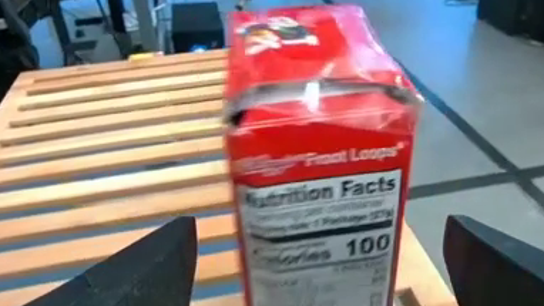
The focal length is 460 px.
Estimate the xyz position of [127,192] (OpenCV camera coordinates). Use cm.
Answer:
(-8.5, 2.4, 27.7)

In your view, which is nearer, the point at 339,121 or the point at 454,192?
the point at 339,121

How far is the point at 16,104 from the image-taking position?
37.8 cm

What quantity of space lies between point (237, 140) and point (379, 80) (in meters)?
0.031

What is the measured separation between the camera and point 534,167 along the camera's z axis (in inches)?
78.68

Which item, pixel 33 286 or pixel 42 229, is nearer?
pixel 33 286

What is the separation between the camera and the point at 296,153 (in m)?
0.089

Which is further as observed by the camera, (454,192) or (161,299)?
(454,192)

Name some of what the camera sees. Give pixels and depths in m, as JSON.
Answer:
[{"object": "box", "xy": [319, 195], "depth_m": 0.095}]

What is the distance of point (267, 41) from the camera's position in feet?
0.372

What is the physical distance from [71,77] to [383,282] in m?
0.387

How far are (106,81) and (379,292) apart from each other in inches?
13.92

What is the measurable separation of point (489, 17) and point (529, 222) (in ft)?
7.095

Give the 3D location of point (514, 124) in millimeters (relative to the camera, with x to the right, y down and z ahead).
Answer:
(1224, -144, 2294)

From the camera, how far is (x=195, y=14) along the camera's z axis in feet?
7.506

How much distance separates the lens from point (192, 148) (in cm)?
30.9

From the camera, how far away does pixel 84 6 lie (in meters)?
3.349

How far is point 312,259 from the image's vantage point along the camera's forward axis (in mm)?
104
